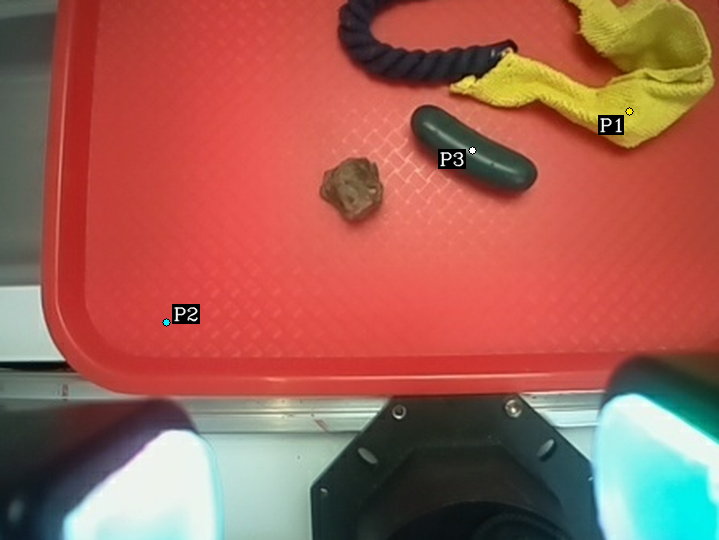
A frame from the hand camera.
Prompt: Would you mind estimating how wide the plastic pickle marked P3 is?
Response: The width across the plastic pickle marked P3 works out to 0.9 inches.

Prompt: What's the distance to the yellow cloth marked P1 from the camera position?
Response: In camera coordinates, the yellow cloth marked P1 has a depth of 10.5 inches.

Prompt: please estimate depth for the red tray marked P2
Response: The depth of the red tray marked P2 is 11.3 inches.

